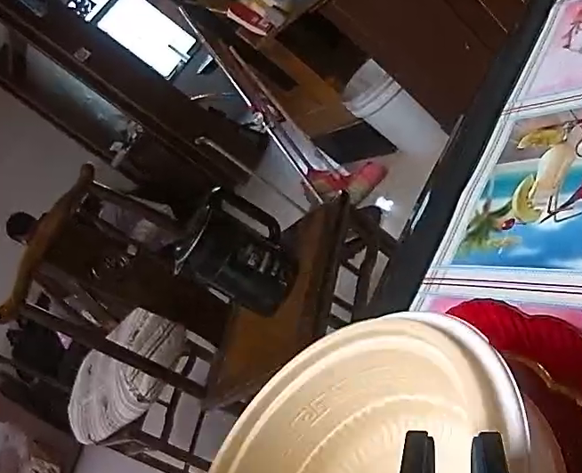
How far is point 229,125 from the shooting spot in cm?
381.2

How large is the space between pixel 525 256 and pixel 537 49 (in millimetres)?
217

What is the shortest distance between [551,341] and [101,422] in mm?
1722

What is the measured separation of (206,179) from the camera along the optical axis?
12.366ft

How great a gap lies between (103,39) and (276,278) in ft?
10.199

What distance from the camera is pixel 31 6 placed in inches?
129.15

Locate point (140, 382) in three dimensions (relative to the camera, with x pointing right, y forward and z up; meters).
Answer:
(-0.427, 1.431, -0.375)

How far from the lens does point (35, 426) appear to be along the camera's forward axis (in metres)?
3.903

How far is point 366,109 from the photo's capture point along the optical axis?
1.970 metres

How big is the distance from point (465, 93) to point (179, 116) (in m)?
2.485

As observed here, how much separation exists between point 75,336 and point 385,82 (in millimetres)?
1308

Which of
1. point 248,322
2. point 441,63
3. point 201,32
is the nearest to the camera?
point 248,322

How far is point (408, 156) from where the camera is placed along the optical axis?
210.6 cm

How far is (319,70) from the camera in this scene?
2116 millimetres

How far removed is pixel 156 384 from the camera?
143.0 centimetres

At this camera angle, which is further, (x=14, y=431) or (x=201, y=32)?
(x=14, y=431)

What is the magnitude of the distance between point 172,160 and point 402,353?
4004 mm

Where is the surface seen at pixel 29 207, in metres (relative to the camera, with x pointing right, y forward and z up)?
(-2.434, 4.659, 0.333)

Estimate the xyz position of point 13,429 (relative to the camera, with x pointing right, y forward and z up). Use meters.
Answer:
(-2.339, 3.850, -1.390)

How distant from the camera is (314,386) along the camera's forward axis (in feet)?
0.691

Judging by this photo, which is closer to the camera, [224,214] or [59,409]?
[224,214]

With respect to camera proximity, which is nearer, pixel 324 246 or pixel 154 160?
pixel 324 246

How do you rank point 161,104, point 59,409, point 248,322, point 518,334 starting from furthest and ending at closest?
1. point 59,409
2. point 161,104
3. point 248,322
4. point 518,334
